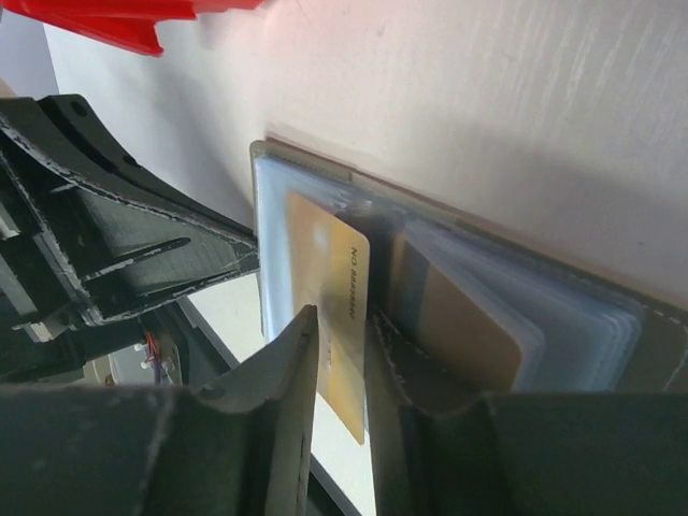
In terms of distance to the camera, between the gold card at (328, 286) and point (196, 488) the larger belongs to the gold card at (328, 286).
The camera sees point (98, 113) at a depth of 15.0 inches.
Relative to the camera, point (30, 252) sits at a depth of 6.9 inches.
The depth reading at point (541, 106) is 3.6 inches.
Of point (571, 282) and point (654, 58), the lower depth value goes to point (654, 58).
